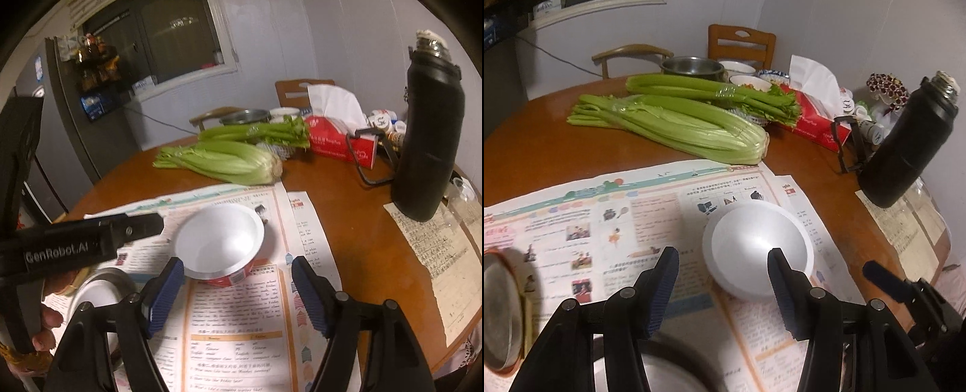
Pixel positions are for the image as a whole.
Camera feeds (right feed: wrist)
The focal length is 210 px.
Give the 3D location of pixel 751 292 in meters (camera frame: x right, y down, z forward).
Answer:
(0.022, 0.079, 0.158)

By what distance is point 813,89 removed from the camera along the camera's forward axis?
1.224 ft

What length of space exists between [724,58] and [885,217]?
1.076m

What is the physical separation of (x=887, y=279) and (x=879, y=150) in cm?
28.1

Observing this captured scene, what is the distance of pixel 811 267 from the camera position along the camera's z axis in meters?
0.177

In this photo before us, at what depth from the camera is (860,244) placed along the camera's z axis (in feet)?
0.895

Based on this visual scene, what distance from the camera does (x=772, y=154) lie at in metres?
0.364

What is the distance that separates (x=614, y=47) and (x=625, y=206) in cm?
117.7

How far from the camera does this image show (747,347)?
165 mm

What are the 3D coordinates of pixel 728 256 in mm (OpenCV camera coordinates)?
(3, 57, 192)

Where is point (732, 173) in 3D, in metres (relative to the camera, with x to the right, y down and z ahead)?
(0.012, -0.033, 0.309)

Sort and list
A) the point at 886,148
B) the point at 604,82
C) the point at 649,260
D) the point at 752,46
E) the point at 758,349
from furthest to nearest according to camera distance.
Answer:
the point at 752,46
the point at 604,82
the point at 886,148
the point at 649,260
the point at 758,349

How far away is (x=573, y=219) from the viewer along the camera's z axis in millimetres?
214

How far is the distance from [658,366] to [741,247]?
148 mm

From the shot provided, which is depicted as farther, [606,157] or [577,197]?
[606,157]

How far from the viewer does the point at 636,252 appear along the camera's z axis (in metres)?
0.209

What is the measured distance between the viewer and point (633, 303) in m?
0.069

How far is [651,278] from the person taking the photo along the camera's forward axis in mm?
86

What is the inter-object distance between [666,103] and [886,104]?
2.145 feet

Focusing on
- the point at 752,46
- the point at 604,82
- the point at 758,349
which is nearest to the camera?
the point at 758,349

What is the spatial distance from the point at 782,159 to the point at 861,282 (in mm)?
244

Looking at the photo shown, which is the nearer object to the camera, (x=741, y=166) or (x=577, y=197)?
(x=577, y=197)

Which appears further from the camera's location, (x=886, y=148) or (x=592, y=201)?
(x=886, y=148)
